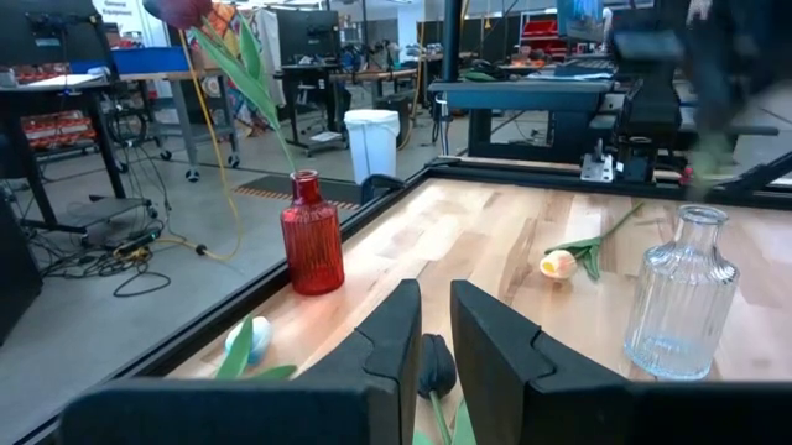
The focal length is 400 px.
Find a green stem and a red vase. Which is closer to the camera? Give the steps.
Green stem: pixel (433, 394), depth ≈ 28.5 cm
Red vase: pixel (309, 216), depth ≈ 40.1 cm
Comparison: 28.5 < 40.1
Closer to the camera: green stem
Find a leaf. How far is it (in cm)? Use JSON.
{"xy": [232, 368], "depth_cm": 29.8}
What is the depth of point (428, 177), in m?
0.793
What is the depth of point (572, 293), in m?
0.413
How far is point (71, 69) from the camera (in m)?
2.477
